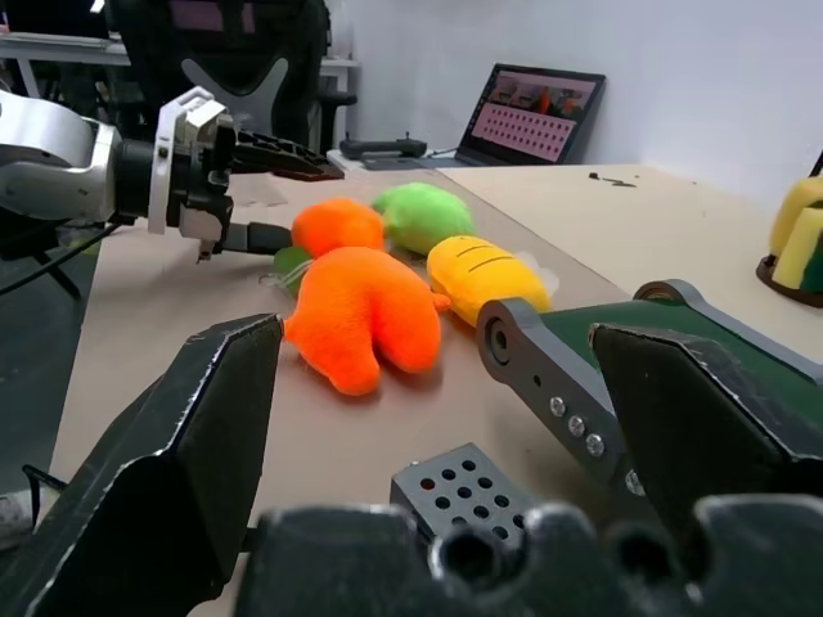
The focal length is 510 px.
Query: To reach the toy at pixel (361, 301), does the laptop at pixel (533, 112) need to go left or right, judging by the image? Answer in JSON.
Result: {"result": "left"}
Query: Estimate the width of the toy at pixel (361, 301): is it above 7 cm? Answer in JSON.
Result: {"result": true}
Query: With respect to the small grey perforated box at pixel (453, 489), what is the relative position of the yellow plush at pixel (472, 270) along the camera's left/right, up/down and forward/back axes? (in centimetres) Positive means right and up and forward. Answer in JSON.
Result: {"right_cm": 2.7, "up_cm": 9.5, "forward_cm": 14.8}
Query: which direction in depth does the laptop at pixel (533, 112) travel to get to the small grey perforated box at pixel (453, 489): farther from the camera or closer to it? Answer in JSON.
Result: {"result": "closer"}
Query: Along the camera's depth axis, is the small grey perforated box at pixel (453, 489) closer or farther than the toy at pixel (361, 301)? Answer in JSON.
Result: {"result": "closer"}
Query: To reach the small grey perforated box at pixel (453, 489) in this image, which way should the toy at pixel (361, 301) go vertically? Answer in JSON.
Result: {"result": "down"}
